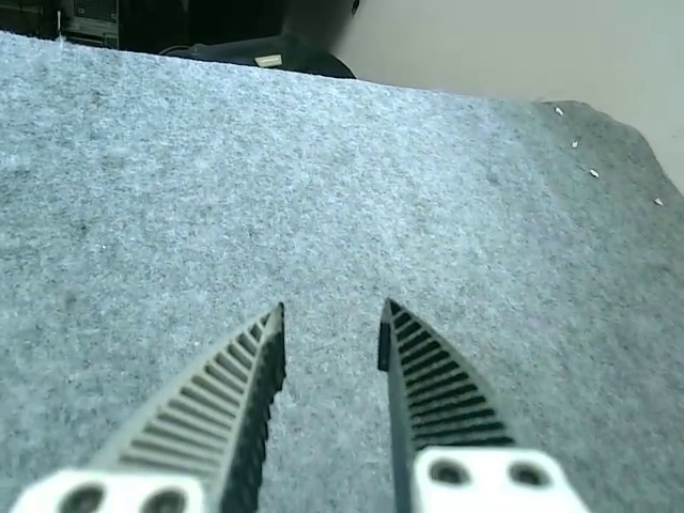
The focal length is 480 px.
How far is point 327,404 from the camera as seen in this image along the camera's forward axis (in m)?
0.208
